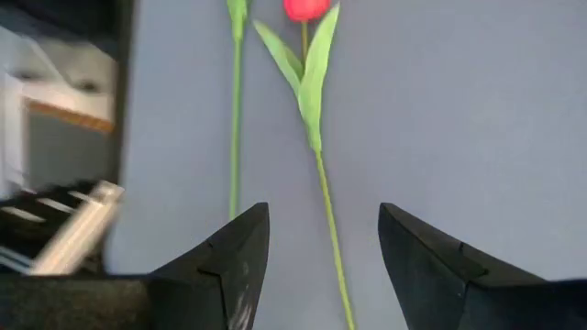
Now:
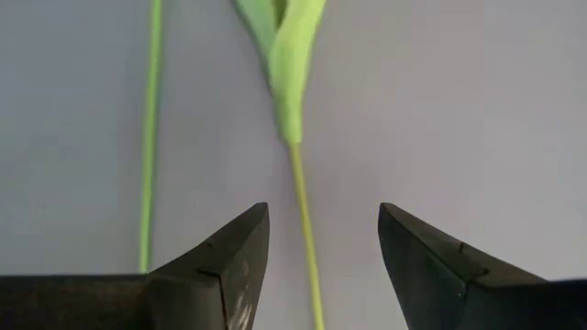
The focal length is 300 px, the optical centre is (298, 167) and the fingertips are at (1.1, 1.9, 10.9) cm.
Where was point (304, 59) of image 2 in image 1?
[319, 97]
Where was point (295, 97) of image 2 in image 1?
[315, 121]
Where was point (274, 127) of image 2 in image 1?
[305, 142]
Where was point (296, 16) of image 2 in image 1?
[310, 73]
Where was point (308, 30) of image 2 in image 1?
[319, 80]
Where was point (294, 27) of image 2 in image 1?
[310, 79]
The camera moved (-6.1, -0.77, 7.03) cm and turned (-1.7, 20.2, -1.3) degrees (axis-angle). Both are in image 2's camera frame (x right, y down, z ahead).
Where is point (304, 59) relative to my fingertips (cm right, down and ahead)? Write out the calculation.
Match in image 1: (319, 97)
Lens distortion: small
Without the rotation = (319, 97) rotated by (1.7, -20.2, 1.3) degrees = (212, 84)
Shift in x = 212 − 304 = -92 px
Pixels from centre = 212 − 298 = -86 px
Depth = (focal length × move right − pixels from centre × move ahead) / shift = (300 × (-6.1) − (-86) × 7.03) / (-92) = (-1830 − (-604.58)) / (-92) = -1225.42 / (-92) = 13.3 cm
Right of the camera = (x − centre x) × depth / focal length = (304 − 298) × 13.3 / 300 = 0.3 cm
Down from the camera = (y − centre y) × depth / focal length = (59 − 167) × 13.3 / 300 = -4.8 cm
Offset = (right, down, depth) − fingertips = (0.3, -4.8, 13.3) − (1.1, 1.9, 10.9) = (-0.8, -6.7, 2.4) cm
Between the fingers? no
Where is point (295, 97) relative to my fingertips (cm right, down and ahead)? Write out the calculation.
Match in image 1: (315, 121)
Lens distortion: small
Without the rotation = (315, 121) rotated by (1.7, -20.2, 1.3) degrees = (208, 109)
Shift in x = 208 − 295 = -87 px
Pixels from centre = 208 − 298 = -90 px
Depth = (focal length × move right − pixels from centre × move ahead) / shift = (300 × (-6.1) − (-90) × 7.03) / (-87) = (-1830 − (-632.7)) / (-87) = -1197.3 / (-87) = 13.8 cm
Right of the camera = (x − centre x) × depth / focal length = (295 − 298) × 13.8 / 300 = -0.1 cm
Down from the camera = (y − centre y) × depth / focal length = (97 − 167) × 13.8 / 300 = -3.2 cm
Offset = (right, down, depth) − fingertips = (-0.1, -3.2, 13.8) − (1.1, 1.9, 10.9) = (-1.2, -5.1, 2.9) cm
Between the fingers? no
